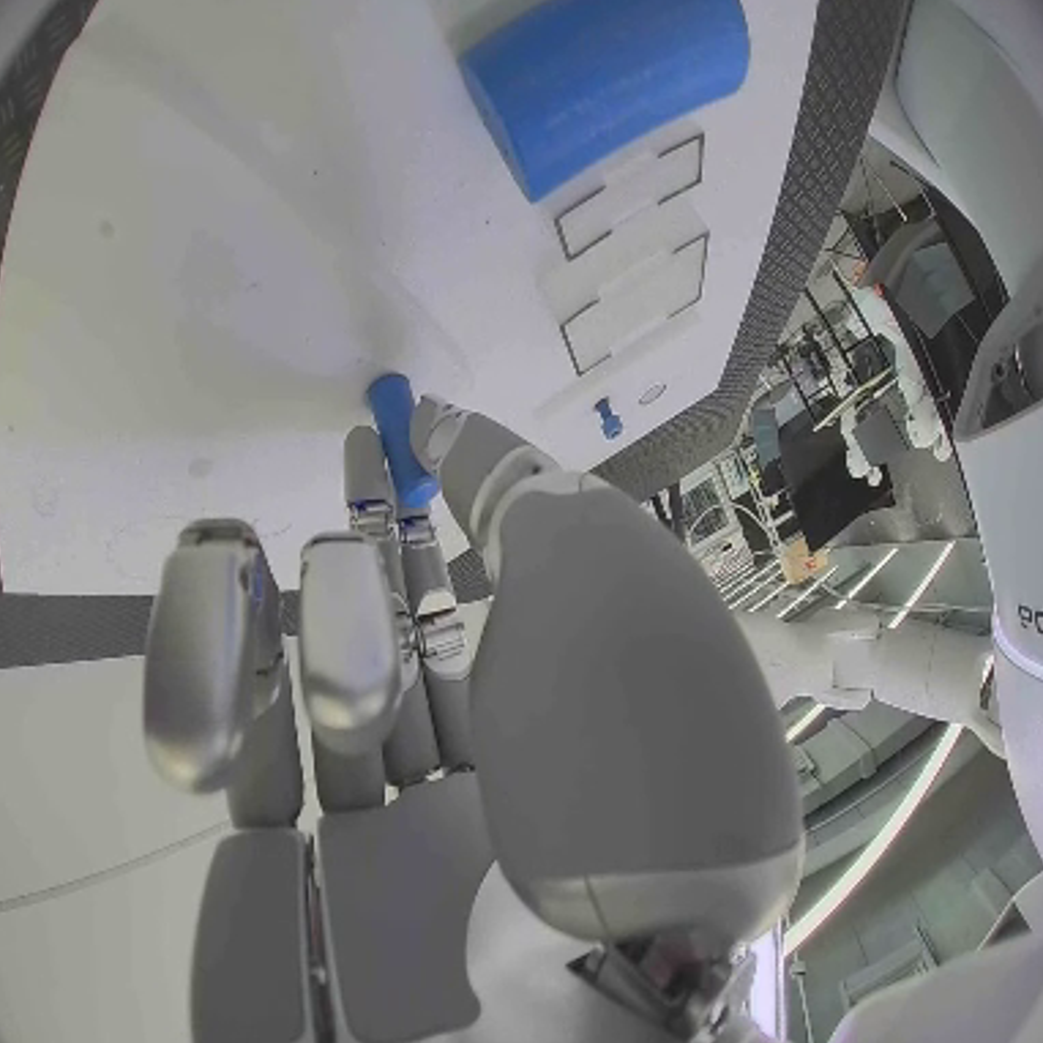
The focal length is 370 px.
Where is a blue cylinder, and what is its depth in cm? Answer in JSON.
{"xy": [389, 399], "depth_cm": 12.6}
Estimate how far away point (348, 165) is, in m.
0.068
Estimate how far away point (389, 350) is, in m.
0.129
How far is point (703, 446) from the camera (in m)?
0.503
